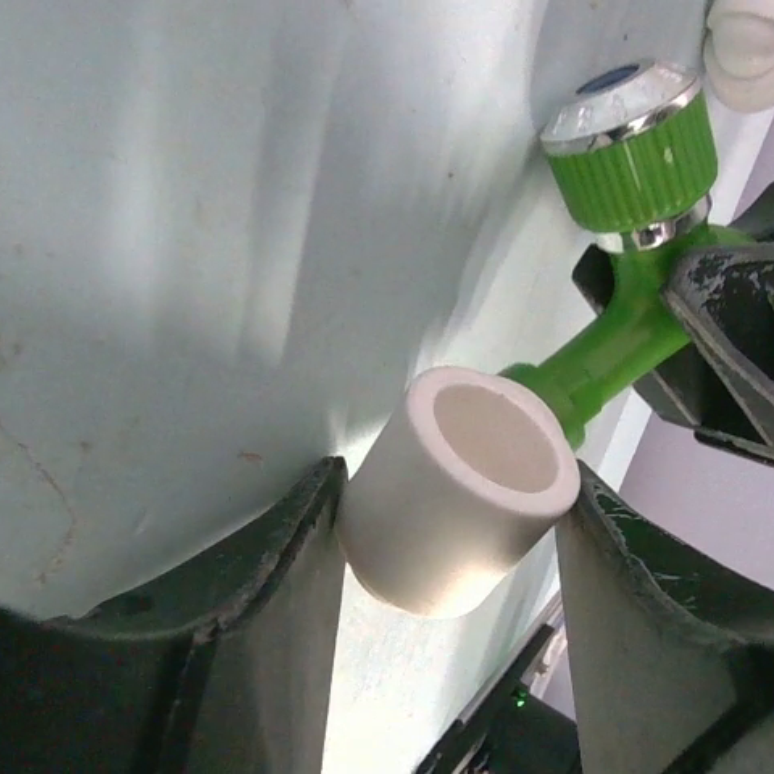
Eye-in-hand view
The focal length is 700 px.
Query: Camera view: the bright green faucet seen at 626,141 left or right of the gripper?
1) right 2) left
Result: 1) right
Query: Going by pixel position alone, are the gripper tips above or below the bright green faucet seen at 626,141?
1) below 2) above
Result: 1) below
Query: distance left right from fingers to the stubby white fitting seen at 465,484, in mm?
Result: Right: 2 millimetres
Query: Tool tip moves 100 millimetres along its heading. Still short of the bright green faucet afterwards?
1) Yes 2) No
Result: 2) No
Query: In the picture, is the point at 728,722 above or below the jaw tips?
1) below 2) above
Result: 1) below
